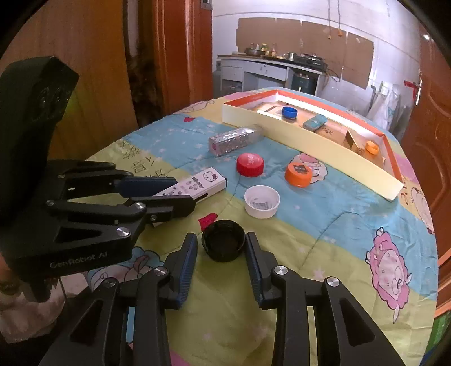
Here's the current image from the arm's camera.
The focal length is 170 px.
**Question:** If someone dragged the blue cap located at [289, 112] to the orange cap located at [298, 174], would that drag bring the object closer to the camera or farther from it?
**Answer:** Closer

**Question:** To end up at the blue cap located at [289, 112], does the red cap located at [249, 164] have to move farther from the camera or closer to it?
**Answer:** Farther

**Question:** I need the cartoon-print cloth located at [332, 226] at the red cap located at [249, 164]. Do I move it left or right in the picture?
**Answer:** Left

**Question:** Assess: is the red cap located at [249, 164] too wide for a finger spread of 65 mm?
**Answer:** No

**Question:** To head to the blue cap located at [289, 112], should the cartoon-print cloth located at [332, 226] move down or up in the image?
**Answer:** Up

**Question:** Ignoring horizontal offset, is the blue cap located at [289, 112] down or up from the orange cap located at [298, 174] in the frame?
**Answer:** Up

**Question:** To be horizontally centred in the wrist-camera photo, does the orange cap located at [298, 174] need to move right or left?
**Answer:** Left

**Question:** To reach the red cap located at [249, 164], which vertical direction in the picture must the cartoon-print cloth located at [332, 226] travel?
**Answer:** Up

